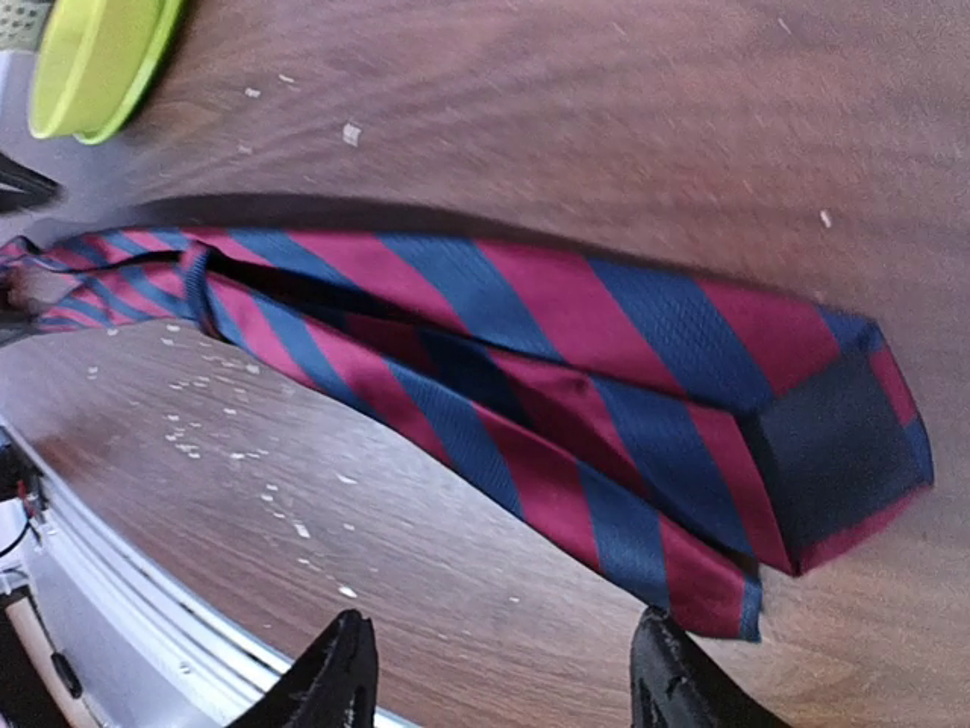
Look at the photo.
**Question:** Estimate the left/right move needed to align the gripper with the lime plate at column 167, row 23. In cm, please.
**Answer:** left 16.8 centimetres

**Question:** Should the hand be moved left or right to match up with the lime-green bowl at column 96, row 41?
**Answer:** left

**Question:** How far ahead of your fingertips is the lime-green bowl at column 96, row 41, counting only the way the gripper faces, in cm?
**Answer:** approximately 14.5 centimetres

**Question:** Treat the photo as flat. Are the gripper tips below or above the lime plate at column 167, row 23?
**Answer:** below

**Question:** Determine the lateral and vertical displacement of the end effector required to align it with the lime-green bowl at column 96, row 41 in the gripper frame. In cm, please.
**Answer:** left 19.1 centimetres / up 16.2 centimetres

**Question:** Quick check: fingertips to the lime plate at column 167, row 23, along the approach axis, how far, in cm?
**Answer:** approximately 17.6 centimetres

